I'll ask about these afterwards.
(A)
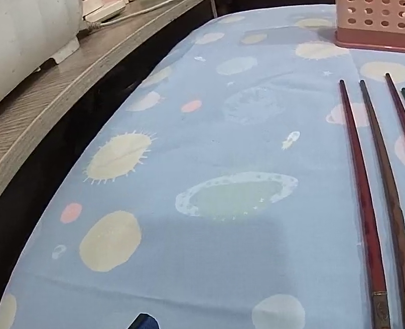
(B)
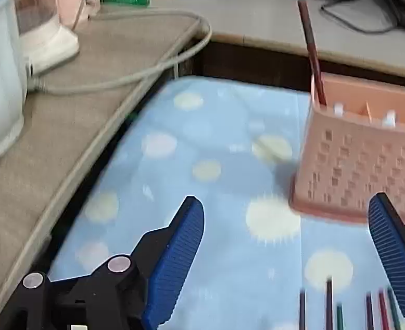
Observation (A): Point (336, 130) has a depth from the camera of 0.205 meters.
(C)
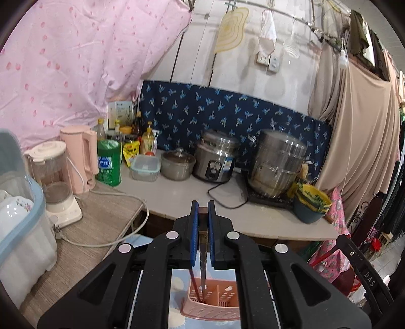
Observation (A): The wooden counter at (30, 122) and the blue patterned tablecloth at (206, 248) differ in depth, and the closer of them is the blue patterned tablecloth.
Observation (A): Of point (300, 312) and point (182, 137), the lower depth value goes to point (300, 312).
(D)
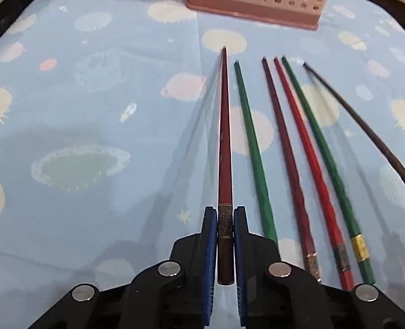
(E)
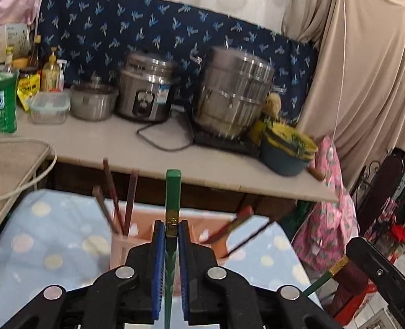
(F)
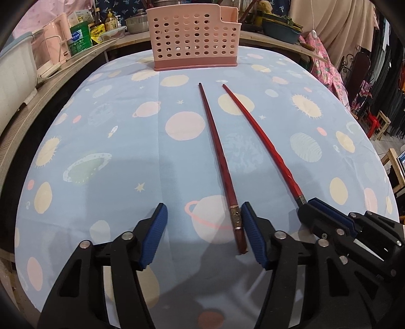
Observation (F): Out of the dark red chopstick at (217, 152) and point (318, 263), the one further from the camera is the dark red chopstick at (217, 152).
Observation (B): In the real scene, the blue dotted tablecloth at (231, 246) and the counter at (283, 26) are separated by 0.485 meters, point to point.
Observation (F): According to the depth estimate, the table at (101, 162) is 0.149 meters from the camera.
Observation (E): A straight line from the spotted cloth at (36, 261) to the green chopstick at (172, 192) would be 0.376 meters long.
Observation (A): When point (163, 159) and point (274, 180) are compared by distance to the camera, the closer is point (274, 180).
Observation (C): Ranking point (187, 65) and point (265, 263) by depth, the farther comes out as point (187, 65).
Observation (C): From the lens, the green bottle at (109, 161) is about 0.547 meters away.
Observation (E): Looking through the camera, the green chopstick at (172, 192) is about 0.115 meters away.
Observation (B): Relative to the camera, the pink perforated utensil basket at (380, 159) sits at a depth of 0.262 meters.
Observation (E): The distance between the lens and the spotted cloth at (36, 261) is 0.315 meters.
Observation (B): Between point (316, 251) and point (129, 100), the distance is 0.286 meters.
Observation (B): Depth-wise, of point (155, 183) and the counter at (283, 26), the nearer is point (155, 183).
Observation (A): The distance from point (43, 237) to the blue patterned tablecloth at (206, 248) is 0.143 meters.
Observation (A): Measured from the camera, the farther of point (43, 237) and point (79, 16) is point (79, 16).
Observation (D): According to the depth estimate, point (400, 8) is 0.642 meters from the camera.
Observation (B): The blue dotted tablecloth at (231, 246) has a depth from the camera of 0.328 meters.
